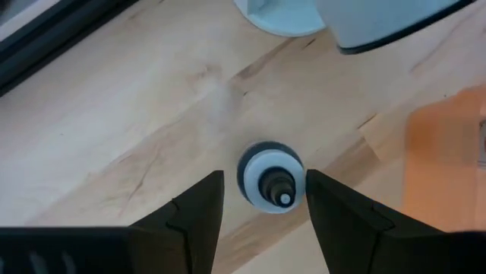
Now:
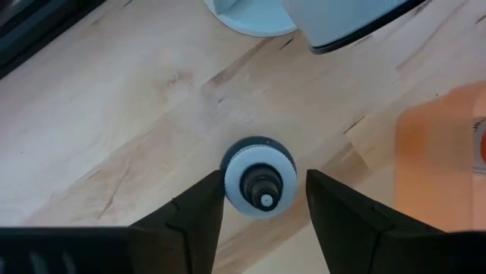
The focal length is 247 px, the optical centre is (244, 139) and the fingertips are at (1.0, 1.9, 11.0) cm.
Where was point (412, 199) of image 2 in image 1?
[420, 190]
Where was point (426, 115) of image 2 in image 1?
[436, 113]
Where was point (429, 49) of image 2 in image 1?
[440, 53]
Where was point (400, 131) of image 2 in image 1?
[410, 128]
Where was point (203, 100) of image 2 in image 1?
[229, 92]
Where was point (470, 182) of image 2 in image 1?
[475, 174]
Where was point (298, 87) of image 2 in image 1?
[318, 85]
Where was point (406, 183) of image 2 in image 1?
[415, 175]
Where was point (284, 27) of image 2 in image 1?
[308, 28]
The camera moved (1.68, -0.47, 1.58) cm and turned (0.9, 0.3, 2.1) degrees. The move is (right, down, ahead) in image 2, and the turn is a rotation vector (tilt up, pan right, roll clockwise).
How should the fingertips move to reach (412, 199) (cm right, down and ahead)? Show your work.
Same point in image 1: (420, 190)
Lens distortion: small
Corrected for the turn = (420, 190) rotated by (-0.9, -0.3, -2.1) degrees = (420, 187)
Disparity in y = 187 - 199 = -12 px
Pixels from centre = 187 - 139 = 48 px
Depth = (focal length * move down - pixels from centre * move ahead) / disparity = (247 * (-0.47) - 48 * 1.58) / (-12) = (-116.09 - 75.84) / (-12) = -191.93 / (-12) = 16.0 cm
Right of the camera = (x - centre x) * depth / focal length = (412 - 244) * 16.0 / 247 = 10.9 cm
Down from the camera = (y - centre y) * depth / focal length = (199 - 139) * 16.0 / 247 = 3.9 cm
Offset = (right, down, depth) - fingertips = (10.9, 3.9, 16.0) - (1.0, 1.9, 11.0) = (9.9, 2.0, 5.0) cm
Would closing now pinch that exact spot? no
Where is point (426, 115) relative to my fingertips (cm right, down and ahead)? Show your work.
Same point in image 1: (436, 113)
Lens distortion: small
Corrected for the turn = (436, 113) rotated by (-0.9, -0.3, -2.1) degrees = (433, 110)
Disparity in x = 433 - 426 = 7 px, too small to triangulate
Depth by eye ~ 15.7 cm
Right of the camera ~ 11.7 cm
Down from the camera ~ -1.6 cm
Offset = (right, down, depth) - fingertips = (11.7, -1.6, 15.7) - (1.0, 1.9, 11.0) = (10.7, -3.5, 4.7) cm
Would closing now pinch that exact spot? no
